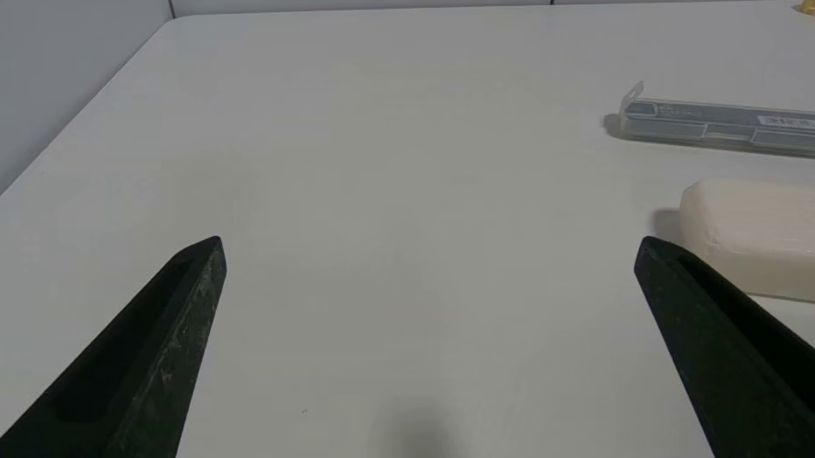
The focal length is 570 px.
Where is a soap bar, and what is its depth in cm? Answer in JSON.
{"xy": [800, 239], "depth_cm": 26.7}
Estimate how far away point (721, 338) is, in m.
0.10
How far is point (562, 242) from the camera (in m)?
0.33
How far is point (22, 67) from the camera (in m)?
0.41
